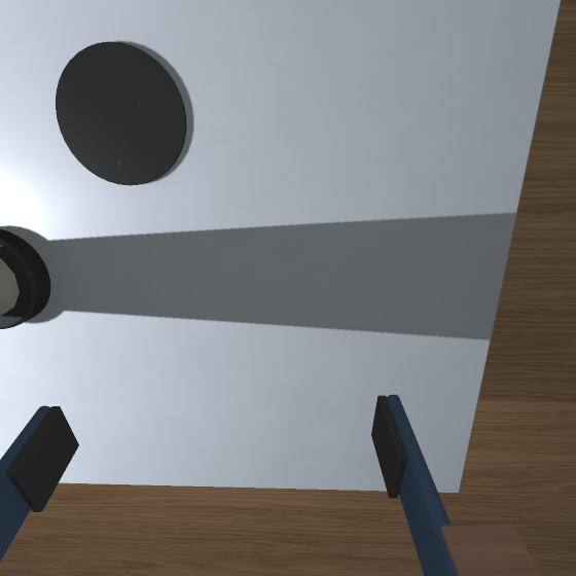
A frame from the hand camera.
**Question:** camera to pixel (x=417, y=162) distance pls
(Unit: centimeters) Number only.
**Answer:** 27.3

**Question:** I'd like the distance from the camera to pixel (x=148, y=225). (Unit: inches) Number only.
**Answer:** 11.6

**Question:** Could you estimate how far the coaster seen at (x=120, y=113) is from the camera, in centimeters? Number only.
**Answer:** 26.4

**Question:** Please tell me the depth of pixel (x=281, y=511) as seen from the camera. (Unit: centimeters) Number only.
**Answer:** 136.5

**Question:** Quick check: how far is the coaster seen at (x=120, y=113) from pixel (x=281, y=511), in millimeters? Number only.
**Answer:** 1515

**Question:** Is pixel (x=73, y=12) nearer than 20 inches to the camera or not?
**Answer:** Yes

